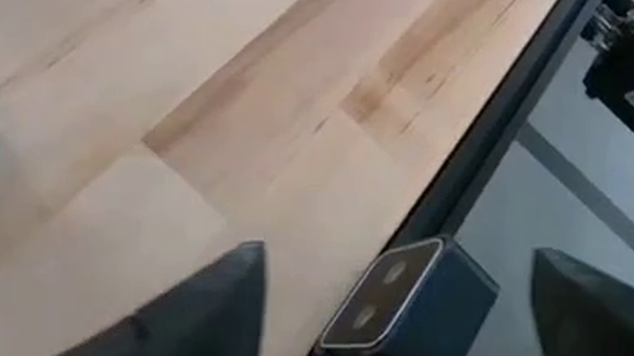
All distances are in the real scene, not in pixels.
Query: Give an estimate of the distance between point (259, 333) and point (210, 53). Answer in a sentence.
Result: Point (259, 333) and point (210, 53) sit about 15.3 centimeters from each other.
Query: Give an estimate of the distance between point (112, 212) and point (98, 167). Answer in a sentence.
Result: Point (112, 212) and point (98, 167) sit about 1.7 centimeters from each other.
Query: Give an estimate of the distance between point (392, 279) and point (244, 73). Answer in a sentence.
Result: Point (392, 279) and point (244, 73) sit about 10.4 centimeters from each other.
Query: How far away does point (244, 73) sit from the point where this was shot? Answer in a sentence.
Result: Point (244, 73) is at a depth of 23.6 centimeters.
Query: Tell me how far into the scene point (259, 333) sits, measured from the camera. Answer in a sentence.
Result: Seen from the camera, point (259, 333) lies at a depth of 10.5 centimeters.
